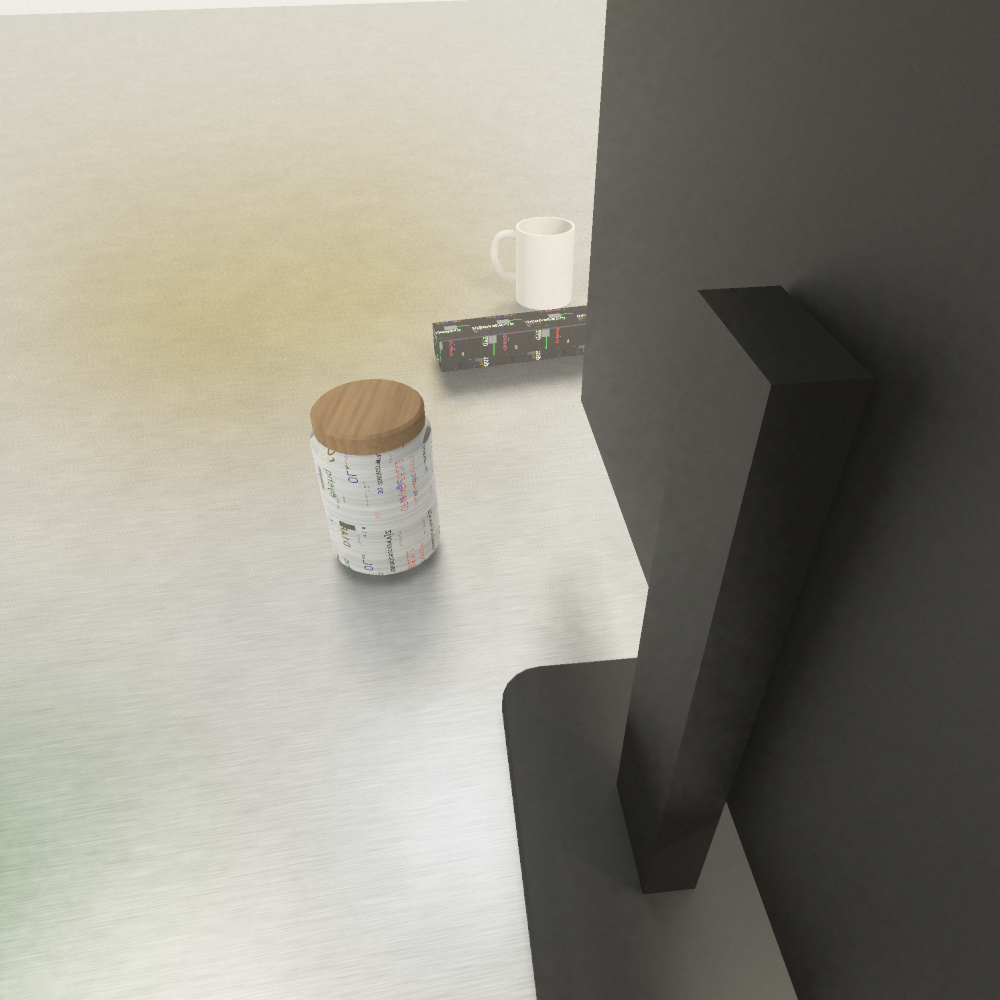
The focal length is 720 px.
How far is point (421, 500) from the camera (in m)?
0.487
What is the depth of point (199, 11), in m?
3.880
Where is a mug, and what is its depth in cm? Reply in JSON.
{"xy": [540, 261], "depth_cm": 82.7}
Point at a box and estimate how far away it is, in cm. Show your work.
Location: (509, 338)
Edge pixels: (508, 314), (514, 362)
Span in the image = sqrt((514 - 508)^2 + (362 - 314)^2) = 48 px
Real span: about 5.3 cm
Distance = focal length * real span / span in the image = 720 * 5.3 / 48 = 79.5 cm
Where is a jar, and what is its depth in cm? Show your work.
Location: (376, 475)
Edge pixels: (362, 380), (390, 573)
Span in the image = sqrt((390 - 362)^2 + (573 - 380)^2) = 195 px
Real span: about 13.4 cm
Distance = focal length * real span / span in the image = 720 * 13.4 / 195 = 49.5 cm
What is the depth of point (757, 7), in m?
0.216
